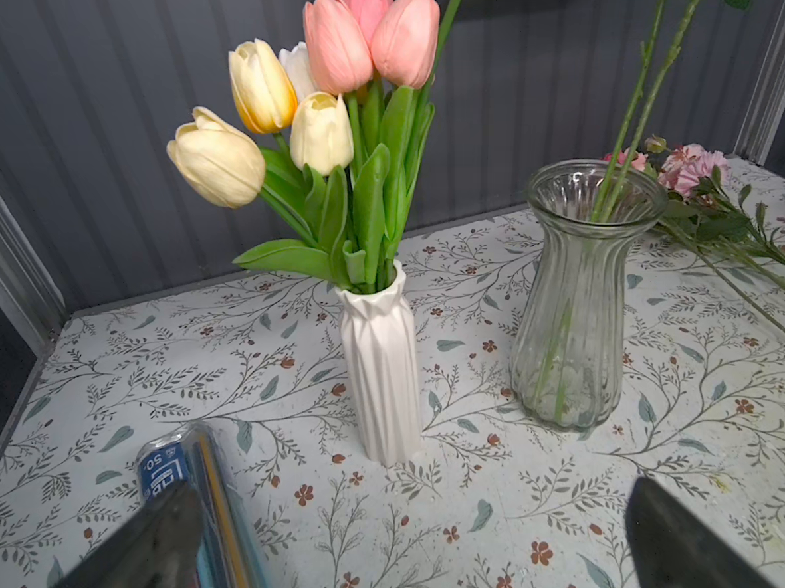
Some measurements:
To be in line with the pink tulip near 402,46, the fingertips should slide 0.3 centimetres left.
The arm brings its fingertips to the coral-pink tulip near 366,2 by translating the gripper 2.2 centimetres left, 8.9 centimetres up and 20.6 centimetres forward.
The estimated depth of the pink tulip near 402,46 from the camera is 22.4 centimetres.
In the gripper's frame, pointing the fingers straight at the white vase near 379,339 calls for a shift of 2.0 centimetres left and 11.1 centimetres down.
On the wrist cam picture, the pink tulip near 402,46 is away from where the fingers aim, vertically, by 7.1 centimetres up.
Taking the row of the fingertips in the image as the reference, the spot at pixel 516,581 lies below it.
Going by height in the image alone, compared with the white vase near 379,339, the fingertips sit lower.
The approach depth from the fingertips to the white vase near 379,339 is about 19.3 centimetres.
